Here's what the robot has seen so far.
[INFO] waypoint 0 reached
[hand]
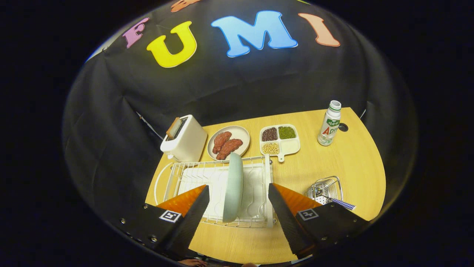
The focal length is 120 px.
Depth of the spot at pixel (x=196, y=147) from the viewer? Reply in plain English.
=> The camera is separated from the spot at pixel (x=196, y=147) by 51.7 centimeters.
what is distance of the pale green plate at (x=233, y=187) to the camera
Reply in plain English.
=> From the viewpoint of this photo, the pale green plate at (x=233, y=187) is 18.9 centimeters away.
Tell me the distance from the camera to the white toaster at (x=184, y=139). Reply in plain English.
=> Measured from the camera, the white toaster at (x=184, y=139) is 44.5 centimeters away.
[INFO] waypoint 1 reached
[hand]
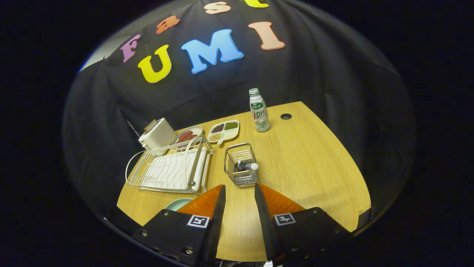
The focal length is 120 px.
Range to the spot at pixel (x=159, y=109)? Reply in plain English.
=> In camera coordinates, the spot at pixel (x=159, y=109) has a depth of 77.5 centimeters.
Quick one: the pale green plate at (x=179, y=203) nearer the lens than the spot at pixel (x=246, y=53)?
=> Yes.
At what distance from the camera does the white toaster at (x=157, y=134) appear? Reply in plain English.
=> The picture puts the white toaster at (x=157, y=134) at a depth of 54.8 centimeters.
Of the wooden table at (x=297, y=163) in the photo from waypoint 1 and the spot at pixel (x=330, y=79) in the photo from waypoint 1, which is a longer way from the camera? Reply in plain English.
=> From the camera's viewpoint, the farther of the wooden table at (x=297, y=163) in the photo from waypoint 1 and the spot at pixel (x=330, y=79) in the photo from waypoint 1 is the spot at pixel (x=330, y=79) in the photo from waypoint 1.
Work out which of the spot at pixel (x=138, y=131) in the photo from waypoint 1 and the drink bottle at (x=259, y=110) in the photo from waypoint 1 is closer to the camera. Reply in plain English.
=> In the comparison between the spot at pixel (x=138, y=131) in the photo from waypoint 1 and the drink bottle at (x=259, y=110) in the photo from waypoint 1, the closer to the camera is the drink bottle at (x=259, y=110) in the photo from waypoint 1.
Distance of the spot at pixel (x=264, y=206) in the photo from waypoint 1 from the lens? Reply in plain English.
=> The camera's distance to the spot at pixel (x=264, y=206) in the photo from waypoint 1 comes out to 8.9 centimeters.
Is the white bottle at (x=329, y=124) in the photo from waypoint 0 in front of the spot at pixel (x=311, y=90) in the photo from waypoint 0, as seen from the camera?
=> Yes.
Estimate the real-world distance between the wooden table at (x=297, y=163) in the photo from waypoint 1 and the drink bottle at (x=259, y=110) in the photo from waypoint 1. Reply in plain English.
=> The straight-line distance between the wooden table at (x=297, y=163) in the photo from waypoint 1 and the drink bottle at (x=259, y=110) in the photo from waypoint 1 is 24.7 centimeters.
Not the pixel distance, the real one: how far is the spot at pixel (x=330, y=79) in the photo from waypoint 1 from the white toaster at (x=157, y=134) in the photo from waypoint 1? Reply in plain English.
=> The Euclidean distance from the spot at pixel (x=330, y=79) in the photo from waypoint 1 to the white toaster at (x=157, y=134) in the photo from waypoint 1 measures 107.6 centimeters.
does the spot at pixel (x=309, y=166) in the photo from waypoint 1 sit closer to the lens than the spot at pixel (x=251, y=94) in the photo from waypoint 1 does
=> Yes.
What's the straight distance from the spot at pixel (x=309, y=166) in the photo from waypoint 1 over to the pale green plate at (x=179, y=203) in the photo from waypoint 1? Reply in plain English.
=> From the spot at pixel (x=309, y=166) in the photo from waypoint 1 to the pale green plate at (x=179, y=203) in the photo from waypoint 1 it is 41.2 centimeters.
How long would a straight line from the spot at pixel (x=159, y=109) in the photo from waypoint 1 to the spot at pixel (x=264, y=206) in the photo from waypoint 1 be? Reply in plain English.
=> Between the spot at pixel (x=159, y=109) in the photo from waypoint 1 and the spot at pixel (x=264, y=206) in the photo from waypoint 1, the distance is 101.0 centimeters.
